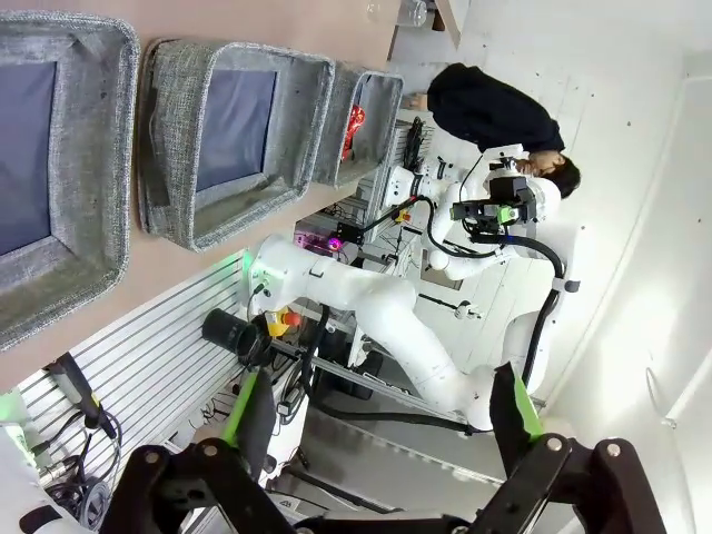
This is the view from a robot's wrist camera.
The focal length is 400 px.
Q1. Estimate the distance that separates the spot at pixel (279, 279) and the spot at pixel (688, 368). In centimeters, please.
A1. 226

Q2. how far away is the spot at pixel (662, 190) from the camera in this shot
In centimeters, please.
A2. 266

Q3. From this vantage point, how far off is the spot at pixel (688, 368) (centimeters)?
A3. 170

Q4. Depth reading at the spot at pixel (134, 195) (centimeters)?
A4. 39

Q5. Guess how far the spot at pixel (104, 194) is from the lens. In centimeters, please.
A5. 29

